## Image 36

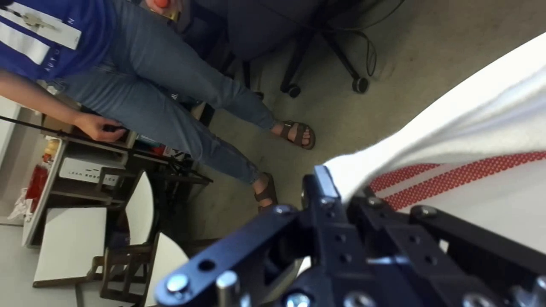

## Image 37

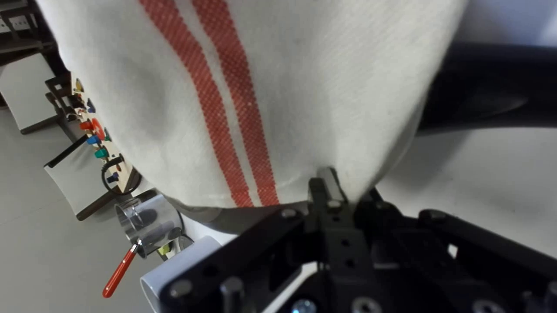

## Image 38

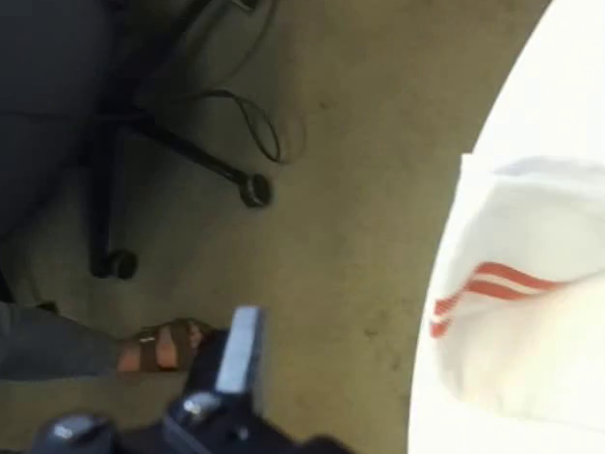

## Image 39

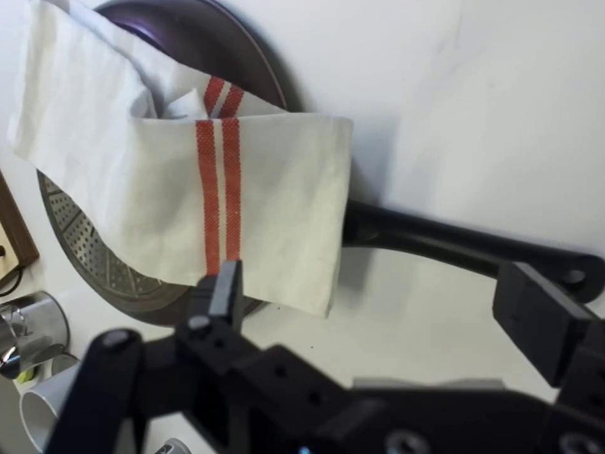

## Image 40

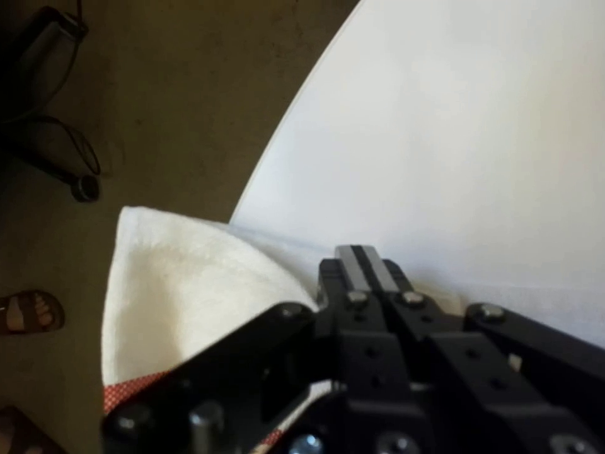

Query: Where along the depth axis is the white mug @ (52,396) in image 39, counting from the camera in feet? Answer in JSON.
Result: {"result_ft": 1.5}
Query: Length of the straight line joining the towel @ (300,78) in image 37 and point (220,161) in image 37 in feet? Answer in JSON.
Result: {"result_ft": 0.2}
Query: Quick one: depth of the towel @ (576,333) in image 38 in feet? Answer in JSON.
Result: {"result_ft": 1.2}
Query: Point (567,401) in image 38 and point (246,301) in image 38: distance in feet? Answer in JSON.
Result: {"result_ft": 4.1}
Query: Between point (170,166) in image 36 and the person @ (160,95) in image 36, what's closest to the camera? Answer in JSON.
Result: {"result": "person @ (160,95) in image 36"}
